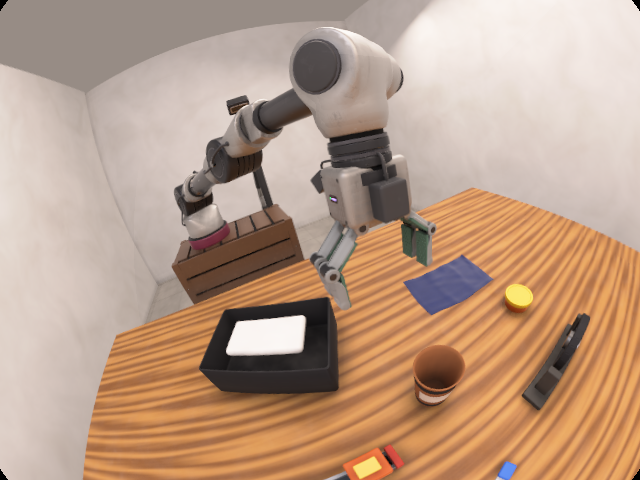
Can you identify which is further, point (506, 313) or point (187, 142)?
point (187, 142)

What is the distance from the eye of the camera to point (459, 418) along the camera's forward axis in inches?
10.28

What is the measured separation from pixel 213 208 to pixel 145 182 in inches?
80.55

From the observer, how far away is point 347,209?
216 millimetres

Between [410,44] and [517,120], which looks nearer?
[517,120]

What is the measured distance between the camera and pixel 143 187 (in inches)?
82.83

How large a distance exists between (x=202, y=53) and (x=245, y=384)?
9.723ft

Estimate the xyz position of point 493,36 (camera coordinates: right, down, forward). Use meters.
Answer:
(1.230, -1.443, 0.901)

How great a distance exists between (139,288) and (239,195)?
1.569m

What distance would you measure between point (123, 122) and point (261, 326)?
282.4 cm

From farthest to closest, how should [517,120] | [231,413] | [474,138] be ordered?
[474,138] → [517,120] → [231,413]

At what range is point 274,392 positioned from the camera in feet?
1.273

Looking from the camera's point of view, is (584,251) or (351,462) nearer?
(351,462)

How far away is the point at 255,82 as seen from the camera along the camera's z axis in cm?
217.9

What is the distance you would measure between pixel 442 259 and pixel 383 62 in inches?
23.56

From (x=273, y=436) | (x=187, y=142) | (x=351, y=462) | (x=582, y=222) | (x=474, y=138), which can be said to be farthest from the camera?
(x=187, y=142)

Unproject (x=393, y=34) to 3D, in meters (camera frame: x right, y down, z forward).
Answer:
(0.749, -2.095, 1.694)

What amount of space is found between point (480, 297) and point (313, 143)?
2627mm

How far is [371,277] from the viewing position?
25.80 inches

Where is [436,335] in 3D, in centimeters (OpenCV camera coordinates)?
(24.3, 20.0, 42.7)

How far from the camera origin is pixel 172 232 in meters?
2.416

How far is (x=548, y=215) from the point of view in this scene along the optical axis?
25.65 inches

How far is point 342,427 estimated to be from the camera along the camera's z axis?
31.0cm
